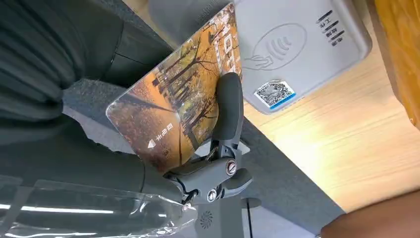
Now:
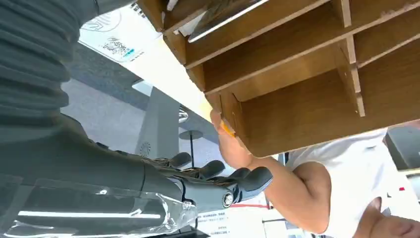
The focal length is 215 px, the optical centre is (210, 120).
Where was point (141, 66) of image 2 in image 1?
[272, 121]
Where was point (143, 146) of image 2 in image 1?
[204, 215]
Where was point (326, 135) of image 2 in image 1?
out of view
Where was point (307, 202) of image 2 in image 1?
out of view
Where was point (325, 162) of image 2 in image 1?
out of view
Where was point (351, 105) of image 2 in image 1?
out of view
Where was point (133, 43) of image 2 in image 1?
[300, 85]
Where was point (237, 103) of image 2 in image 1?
out of view
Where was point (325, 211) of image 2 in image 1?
out of view
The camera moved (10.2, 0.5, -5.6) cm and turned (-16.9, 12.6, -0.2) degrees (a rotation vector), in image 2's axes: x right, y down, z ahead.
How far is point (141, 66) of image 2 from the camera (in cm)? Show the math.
In image 1: (272, 121)
Lens distortion: small
With the camera's turn undone = (272, 121) rotated by (16.9, -12.6, 0.2) degrees = (224, 57)
Shift in x = 224 - 141 = 83 px
Pixels from centre = 224 - 210 = 14 px
Depth = (focal length · move right - pixels from centre · move ahead) / shift = (215 · 10.2 - 14 · (-5.6)) / 83 = (2193 - (-78.4)) / 83 = 2271.4 / 83 = 27.4 cm
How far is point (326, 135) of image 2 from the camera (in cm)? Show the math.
In image 1: out of view, so can't triangulate
Depth ≈ 17.8 cm
